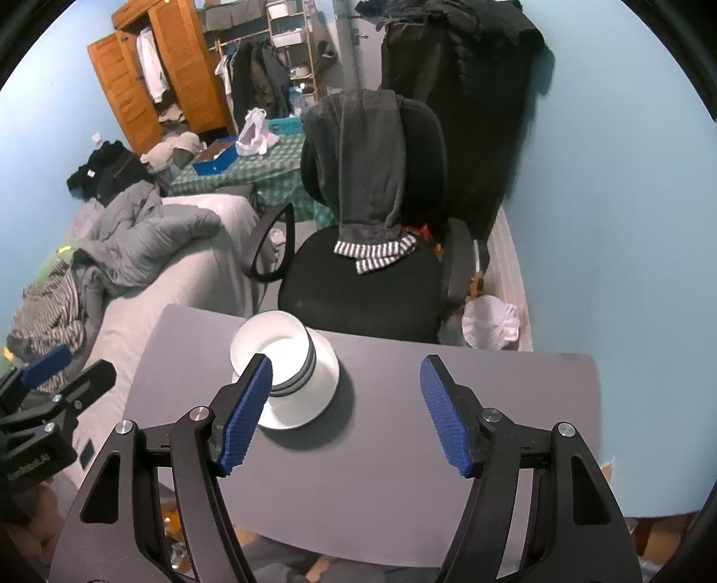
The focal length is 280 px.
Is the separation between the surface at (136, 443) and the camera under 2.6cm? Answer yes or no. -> no
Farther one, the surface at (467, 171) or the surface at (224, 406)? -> the surface at (467, 171)
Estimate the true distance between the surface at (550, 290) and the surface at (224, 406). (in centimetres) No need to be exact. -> about 81cm
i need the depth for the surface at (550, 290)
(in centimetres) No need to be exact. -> about 62cm
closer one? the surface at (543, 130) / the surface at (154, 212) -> the surface at (543, 130)
